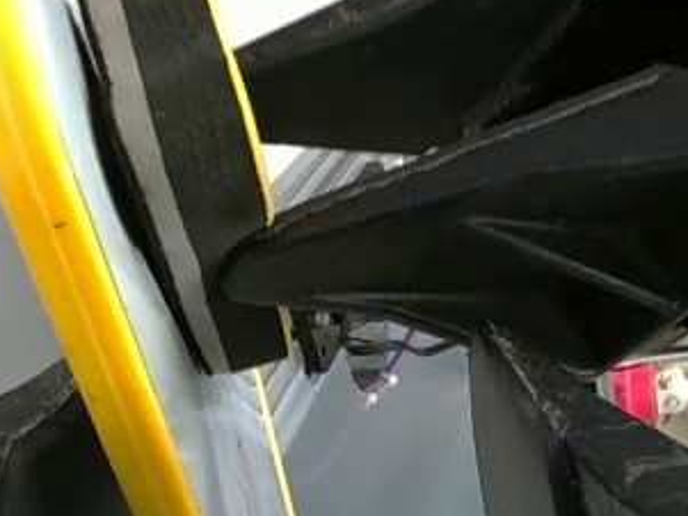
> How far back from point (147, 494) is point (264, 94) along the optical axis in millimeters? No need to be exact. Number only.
55
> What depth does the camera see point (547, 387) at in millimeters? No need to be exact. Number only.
108
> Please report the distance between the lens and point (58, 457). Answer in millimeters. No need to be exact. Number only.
98
